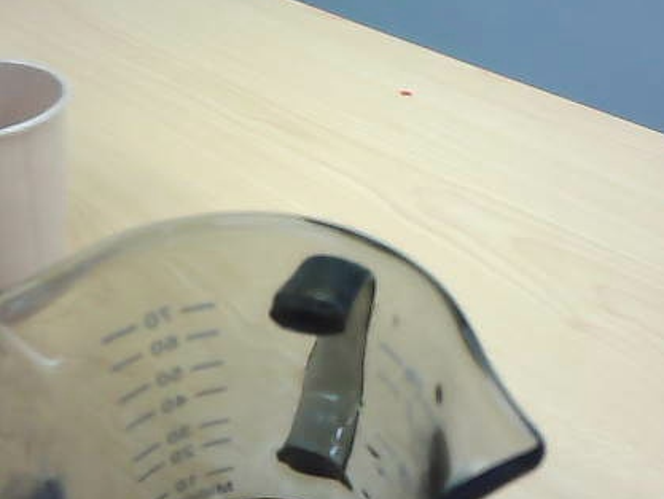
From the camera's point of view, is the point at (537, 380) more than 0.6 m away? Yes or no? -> No
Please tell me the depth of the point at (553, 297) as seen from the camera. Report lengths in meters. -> 0.36
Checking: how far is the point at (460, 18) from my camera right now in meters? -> 1.75
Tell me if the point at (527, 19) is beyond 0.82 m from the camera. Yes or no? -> Yes
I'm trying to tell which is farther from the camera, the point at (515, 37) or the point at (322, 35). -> point at (515, 37)
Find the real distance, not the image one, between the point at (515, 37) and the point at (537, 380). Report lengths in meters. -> 1.49
